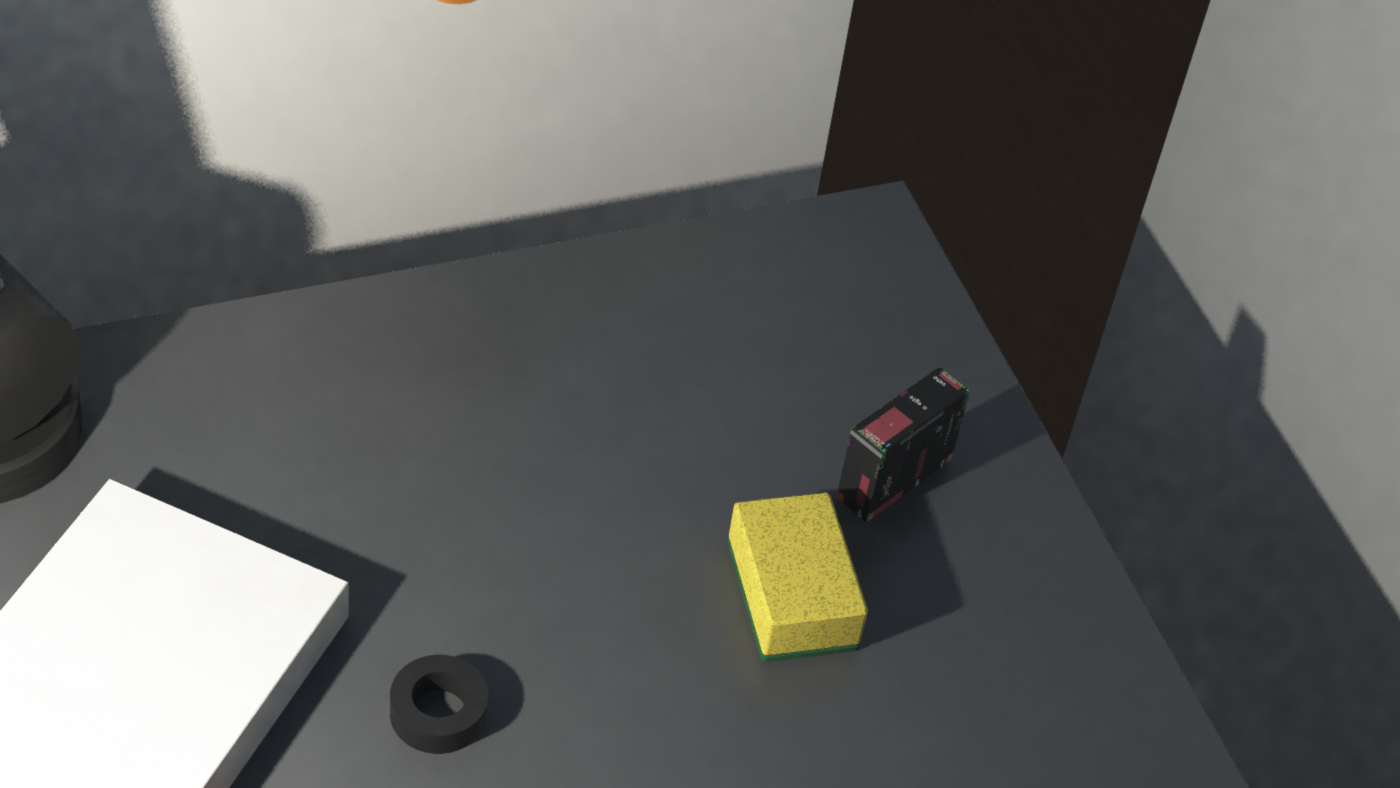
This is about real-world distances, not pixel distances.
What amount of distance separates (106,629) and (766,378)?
473mm

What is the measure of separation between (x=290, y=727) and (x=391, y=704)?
0.06 metres

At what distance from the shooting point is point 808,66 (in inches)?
75.56

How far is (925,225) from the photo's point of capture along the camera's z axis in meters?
1.80

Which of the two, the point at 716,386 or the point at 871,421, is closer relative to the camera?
the point at 871,421

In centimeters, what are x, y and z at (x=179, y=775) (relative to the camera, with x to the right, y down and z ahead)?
(-28.7, 21.1, 139.5)

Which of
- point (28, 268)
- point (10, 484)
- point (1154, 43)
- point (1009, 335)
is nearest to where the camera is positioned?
point (10, 484)

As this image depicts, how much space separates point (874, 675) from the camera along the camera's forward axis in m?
1.53

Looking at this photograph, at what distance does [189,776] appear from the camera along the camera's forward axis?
54.93 inches

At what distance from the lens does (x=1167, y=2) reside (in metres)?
2.97

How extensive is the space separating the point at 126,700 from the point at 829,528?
0.43 metres

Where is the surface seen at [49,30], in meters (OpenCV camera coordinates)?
(-0.425, -0.237, 1.650)

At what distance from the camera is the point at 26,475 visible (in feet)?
5.06

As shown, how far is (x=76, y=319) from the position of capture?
6.078 feet

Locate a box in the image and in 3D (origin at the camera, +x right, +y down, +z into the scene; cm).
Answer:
(902,444), at (12.6, 3.1, 157.4)

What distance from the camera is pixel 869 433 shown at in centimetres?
156.9

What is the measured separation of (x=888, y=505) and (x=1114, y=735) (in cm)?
21.1

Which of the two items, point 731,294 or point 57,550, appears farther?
point 731,294

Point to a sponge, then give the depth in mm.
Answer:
(796,577), 1526 mm
